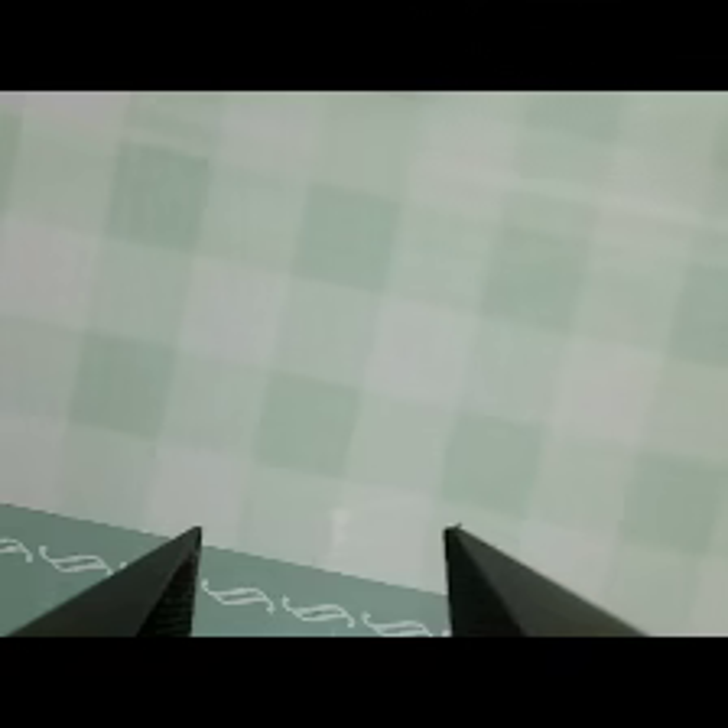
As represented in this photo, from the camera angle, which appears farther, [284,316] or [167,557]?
[284,316]

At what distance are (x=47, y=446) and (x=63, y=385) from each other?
2.8 cm

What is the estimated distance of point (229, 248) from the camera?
316mm

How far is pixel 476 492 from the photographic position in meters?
0.32

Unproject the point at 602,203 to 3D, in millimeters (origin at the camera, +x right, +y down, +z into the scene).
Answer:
(123, -87, 320)

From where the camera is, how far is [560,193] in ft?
1.04

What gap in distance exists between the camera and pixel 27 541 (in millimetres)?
322

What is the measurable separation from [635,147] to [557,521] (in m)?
0.16

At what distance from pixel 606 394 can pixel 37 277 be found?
248 millimetres

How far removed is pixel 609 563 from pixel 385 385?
0.12 metres

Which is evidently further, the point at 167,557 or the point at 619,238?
the point at 619,238

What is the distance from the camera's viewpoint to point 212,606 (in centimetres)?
32.6

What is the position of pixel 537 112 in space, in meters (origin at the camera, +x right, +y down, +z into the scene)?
(0.094, -0.124, 0.316)

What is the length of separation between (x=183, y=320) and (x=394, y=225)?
98 mm

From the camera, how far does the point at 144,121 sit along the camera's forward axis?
0.31 metres

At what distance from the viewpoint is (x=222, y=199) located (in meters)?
0.31

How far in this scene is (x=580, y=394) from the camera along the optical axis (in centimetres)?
32.1

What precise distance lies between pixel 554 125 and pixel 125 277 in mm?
193

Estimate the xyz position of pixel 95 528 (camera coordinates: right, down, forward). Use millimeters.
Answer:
(-95, 53, 323)

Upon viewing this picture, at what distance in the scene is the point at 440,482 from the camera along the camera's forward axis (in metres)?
0.32
